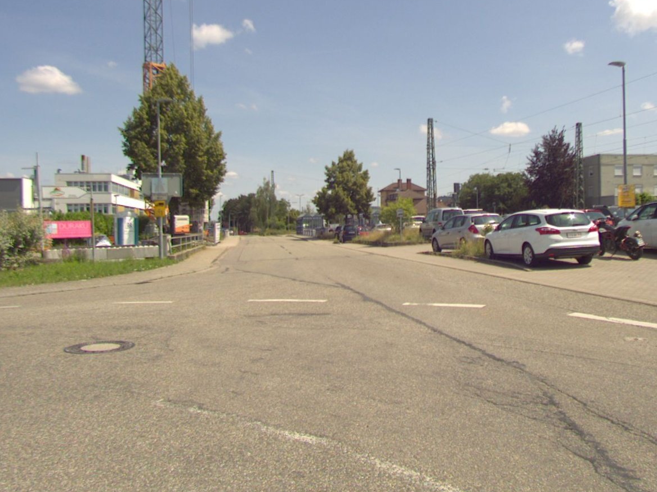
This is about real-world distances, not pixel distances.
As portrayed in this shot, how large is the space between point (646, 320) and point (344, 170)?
54.7 metres

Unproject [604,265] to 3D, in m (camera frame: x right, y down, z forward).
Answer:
(7.54, 0.51, 14.86)

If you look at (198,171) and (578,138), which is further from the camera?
(578,138)

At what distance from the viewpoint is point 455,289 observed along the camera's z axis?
457 inches

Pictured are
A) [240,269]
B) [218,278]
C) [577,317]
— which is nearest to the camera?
[577,317]

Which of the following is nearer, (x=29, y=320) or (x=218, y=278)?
(x=29, y=320)

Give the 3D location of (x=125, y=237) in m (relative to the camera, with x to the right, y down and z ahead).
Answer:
(-11.97, -0.57, 34.33)

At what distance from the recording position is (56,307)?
1137 centimetres

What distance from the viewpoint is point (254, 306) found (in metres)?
10.5

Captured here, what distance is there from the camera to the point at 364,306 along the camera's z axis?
1002cm

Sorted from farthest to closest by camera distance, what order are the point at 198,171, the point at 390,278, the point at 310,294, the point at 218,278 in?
the point at 198,171, the point at 218,278, the point at 390,278, the point at 310,294

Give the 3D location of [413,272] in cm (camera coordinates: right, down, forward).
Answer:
(248, 74, 1613)

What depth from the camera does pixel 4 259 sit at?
19.6m

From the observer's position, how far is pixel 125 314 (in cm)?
1002

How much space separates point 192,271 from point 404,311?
1288 cm

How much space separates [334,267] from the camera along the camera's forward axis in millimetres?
19821

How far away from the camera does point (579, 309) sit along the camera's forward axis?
27.7 feet

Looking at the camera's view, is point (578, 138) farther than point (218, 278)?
Yes

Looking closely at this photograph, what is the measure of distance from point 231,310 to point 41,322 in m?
2.93

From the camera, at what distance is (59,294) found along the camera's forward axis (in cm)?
1447

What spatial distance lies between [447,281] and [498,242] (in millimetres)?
3714

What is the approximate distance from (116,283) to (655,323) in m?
14.2

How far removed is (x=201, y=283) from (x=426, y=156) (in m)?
39.9
